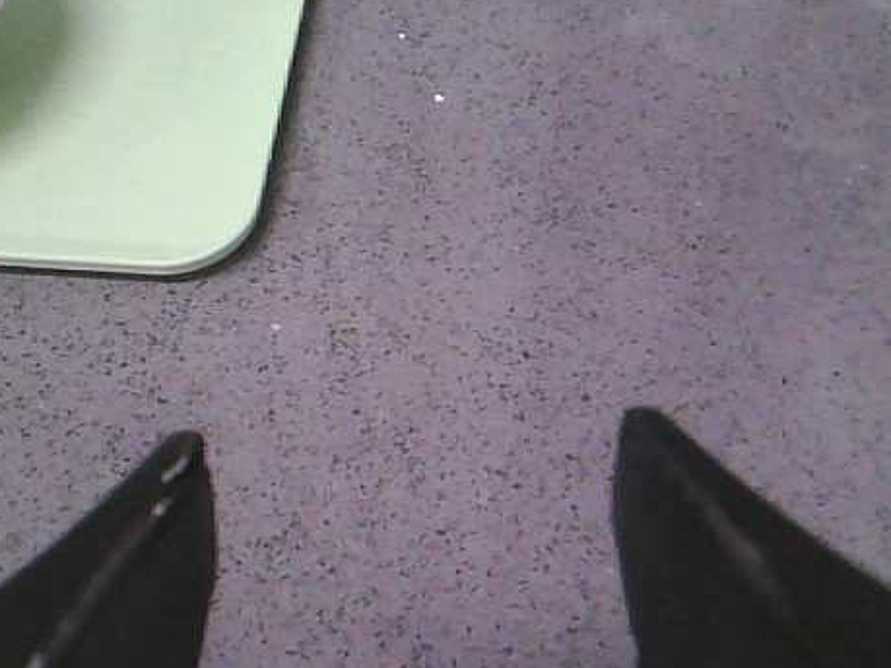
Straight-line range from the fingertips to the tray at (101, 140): 13.5 inches.
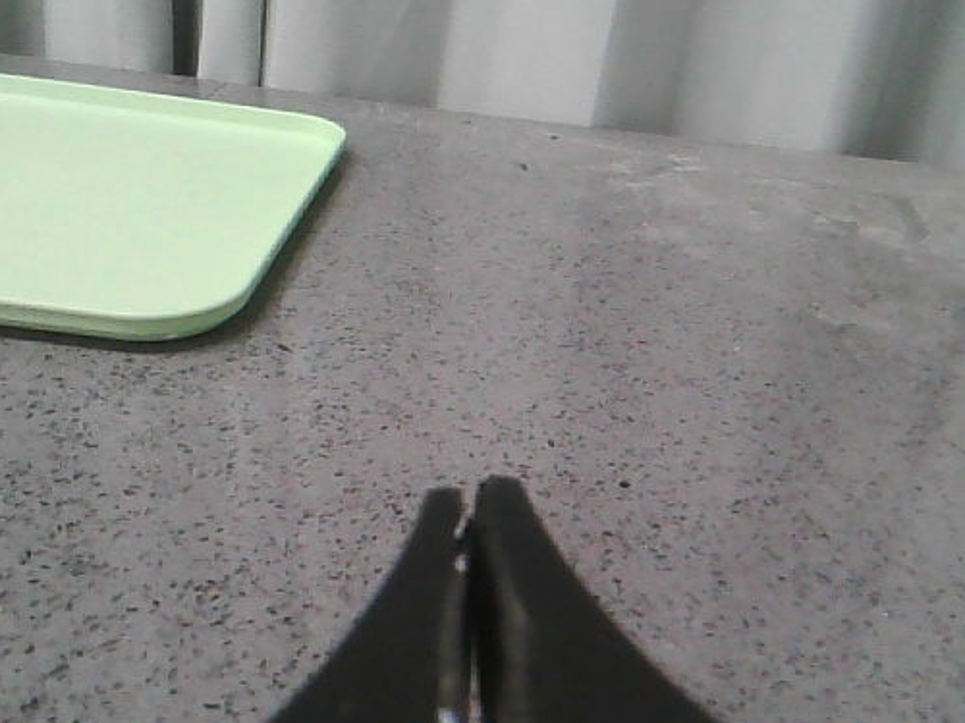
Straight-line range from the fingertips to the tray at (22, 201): 14.2 inches.
